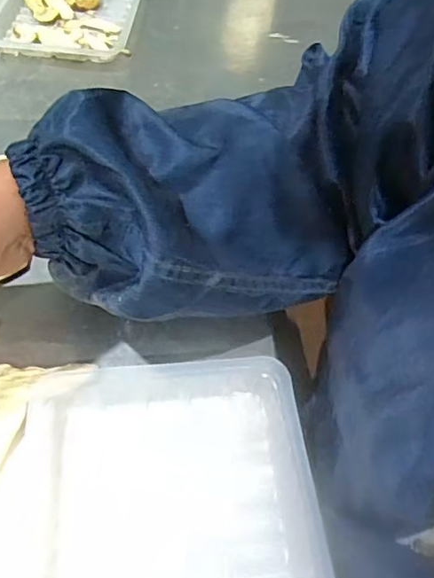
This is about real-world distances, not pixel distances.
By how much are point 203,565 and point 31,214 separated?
193 mm

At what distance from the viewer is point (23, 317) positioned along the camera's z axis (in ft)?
1.150

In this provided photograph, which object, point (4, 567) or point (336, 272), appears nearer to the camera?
point (4, 567)

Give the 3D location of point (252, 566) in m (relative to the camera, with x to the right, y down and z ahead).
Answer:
(0.017, 0.134, 0.295)

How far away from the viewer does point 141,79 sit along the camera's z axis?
49.1 centimetres

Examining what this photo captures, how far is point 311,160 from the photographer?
30.0 centimetres

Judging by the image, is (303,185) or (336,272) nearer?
(303,185)

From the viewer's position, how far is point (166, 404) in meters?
0.332

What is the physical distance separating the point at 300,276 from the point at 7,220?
17.1 centimetres

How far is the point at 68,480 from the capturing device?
0.307 m

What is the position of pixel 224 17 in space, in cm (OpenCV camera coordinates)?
(0.9, -31.2, 57.9)

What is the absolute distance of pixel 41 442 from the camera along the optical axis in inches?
12.30

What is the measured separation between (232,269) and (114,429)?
0.113m

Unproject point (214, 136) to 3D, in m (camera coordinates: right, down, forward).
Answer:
(-0.002, -0.084, 0.286)

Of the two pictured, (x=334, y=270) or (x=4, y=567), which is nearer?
(x=4, y=567)

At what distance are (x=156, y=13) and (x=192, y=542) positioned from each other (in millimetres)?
504

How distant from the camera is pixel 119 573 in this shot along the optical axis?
0.948 ft

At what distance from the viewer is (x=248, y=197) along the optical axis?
11.76 inches

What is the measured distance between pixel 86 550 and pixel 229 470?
0.082m

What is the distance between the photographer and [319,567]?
0.931ft

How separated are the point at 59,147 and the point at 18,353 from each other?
0.142m
